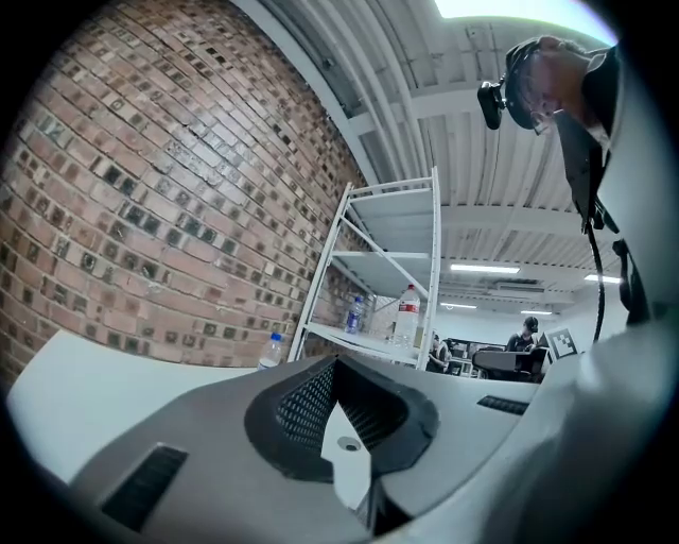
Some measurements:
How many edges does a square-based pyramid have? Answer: Eight edges
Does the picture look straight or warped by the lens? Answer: It looks strongly warped, with a fisheye curve and dark corners.
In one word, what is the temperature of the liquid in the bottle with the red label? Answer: Unknown
Tell me the distance between the bottle at (274, 350) and the point at (247, 364). Use inches. Answer: 12.6
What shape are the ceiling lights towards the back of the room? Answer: Long, thin rectangles
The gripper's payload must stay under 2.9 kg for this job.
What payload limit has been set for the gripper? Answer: The payload must stay under 2.9 kg.
What's nearer the camera in this picture, the bottle at (274, 350) or the point at (230, 330)? Answer: bottle at (274, 350)
